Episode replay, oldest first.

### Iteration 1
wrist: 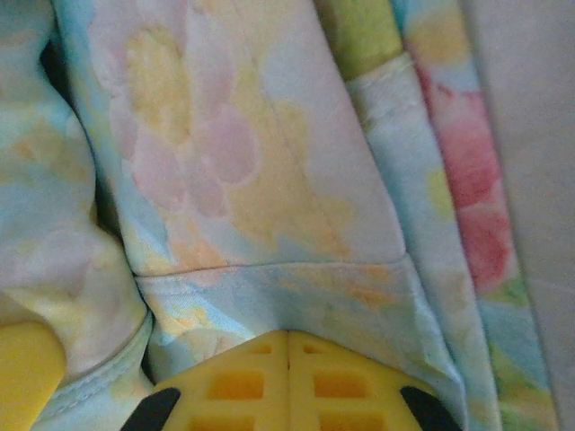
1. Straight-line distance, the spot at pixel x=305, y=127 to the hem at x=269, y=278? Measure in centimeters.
4 cm
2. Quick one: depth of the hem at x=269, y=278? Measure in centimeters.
9 cm
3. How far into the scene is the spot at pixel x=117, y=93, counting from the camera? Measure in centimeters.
10 cm
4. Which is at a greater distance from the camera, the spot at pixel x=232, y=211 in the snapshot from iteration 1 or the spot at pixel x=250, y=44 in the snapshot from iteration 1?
the spot at pixel x=232, y=211 in the snapshot from iteration 1
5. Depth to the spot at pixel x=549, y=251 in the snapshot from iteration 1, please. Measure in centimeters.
5 cm

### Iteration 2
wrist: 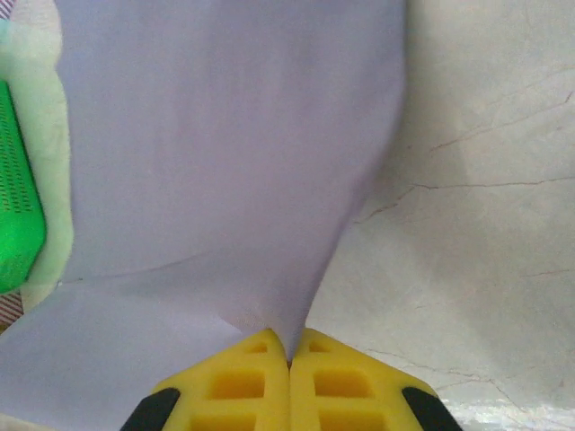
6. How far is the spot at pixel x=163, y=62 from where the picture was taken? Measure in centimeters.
28 cm
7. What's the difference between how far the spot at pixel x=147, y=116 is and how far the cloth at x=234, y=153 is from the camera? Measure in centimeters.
7 cm
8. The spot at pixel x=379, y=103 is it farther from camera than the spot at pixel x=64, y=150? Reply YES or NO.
NO
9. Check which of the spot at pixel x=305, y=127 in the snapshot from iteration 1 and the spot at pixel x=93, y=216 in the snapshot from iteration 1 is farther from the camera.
the spot at pixel x=93, y=216 in the snapshot from iteration 1
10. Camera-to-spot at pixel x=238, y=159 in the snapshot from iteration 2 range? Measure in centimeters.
23 cm
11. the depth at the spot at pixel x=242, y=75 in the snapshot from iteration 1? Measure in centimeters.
7 cm
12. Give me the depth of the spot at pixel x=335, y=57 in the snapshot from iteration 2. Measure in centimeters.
18 cm
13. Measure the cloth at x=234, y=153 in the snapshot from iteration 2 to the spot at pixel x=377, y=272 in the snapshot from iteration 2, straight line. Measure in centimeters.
12 cm
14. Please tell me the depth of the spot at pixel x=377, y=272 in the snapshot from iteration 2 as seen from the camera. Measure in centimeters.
17 cm
